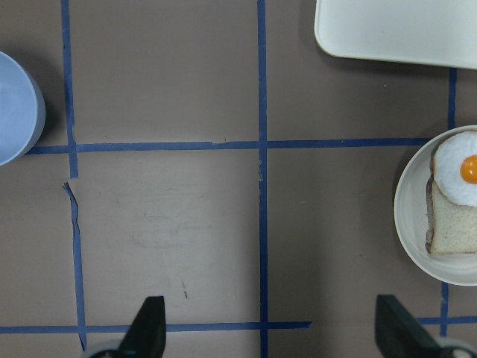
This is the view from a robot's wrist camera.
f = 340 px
Q: What is the lateral distance, with direction, from the gripper tips to the plate seen at 452,268? Round it.
A: 26 centimetres to the right.
Q: depth of the plate seen at 452,268
Round it.
A: Roughly 45 centimetres.
